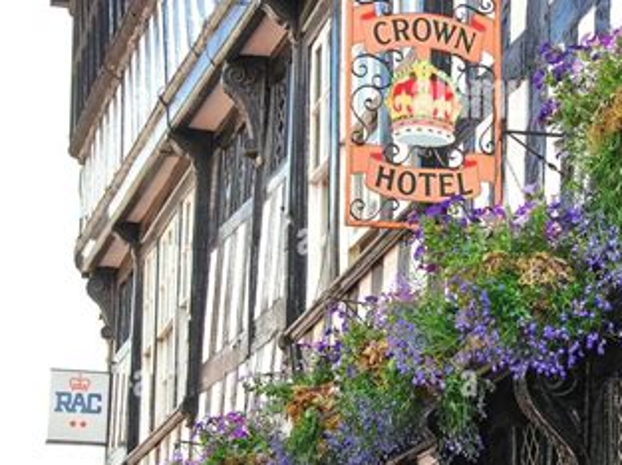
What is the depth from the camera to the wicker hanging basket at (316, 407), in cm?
1069.9
